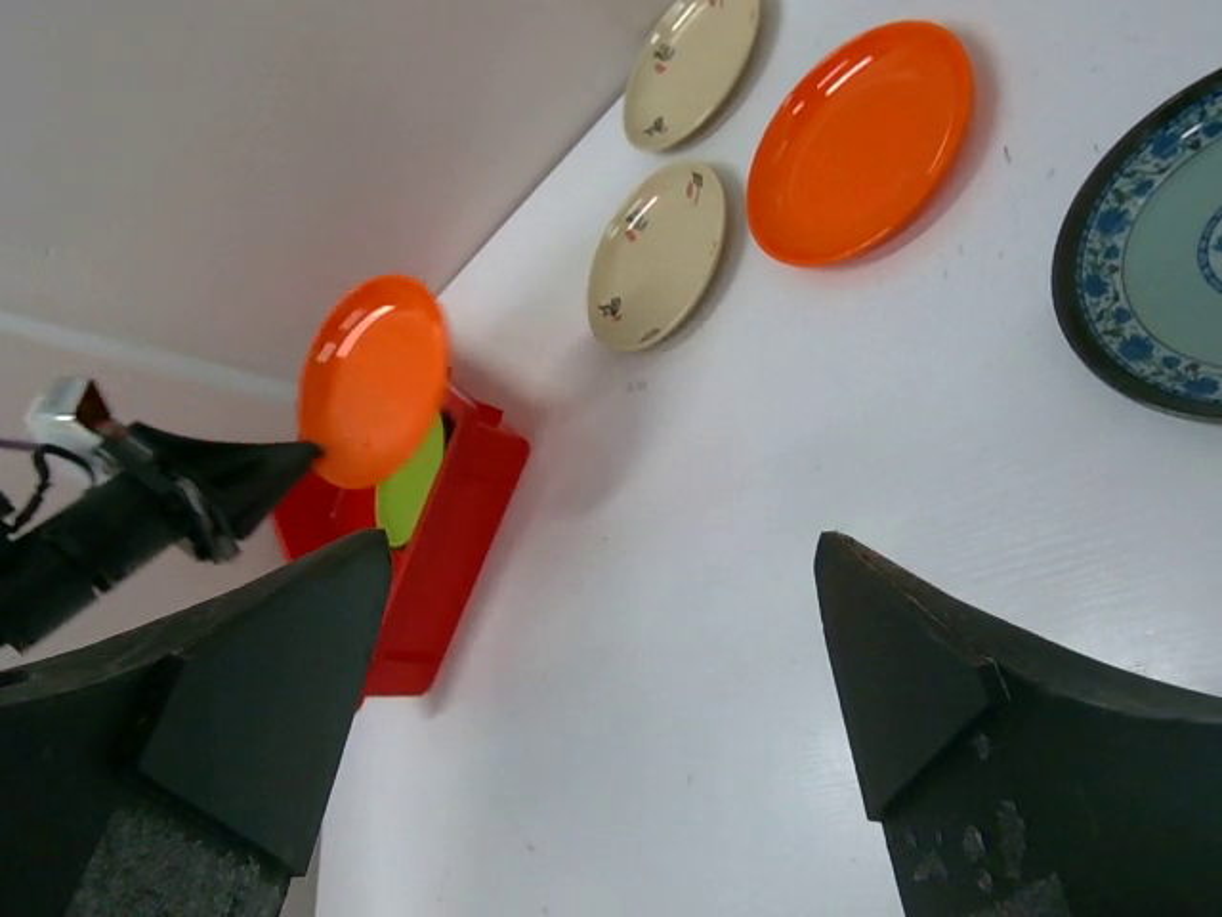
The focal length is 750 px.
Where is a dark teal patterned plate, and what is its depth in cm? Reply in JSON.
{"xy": [1138, 247], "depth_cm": 31.2}
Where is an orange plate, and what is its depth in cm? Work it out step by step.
Pixel: (371, 392)
Edge pixels: (334, 485), (413, 280)
Apparent size = √((413 - 334)² + (485 - 280)²) = 220 px
Real size ≈ 15.5 cm
Distance from the camera = focal length × real size / apparent size = 750 × 15.5 / 220 = 52.8 cm
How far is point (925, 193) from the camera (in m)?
0.395
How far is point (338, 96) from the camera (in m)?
0.677
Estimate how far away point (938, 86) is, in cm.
41.0
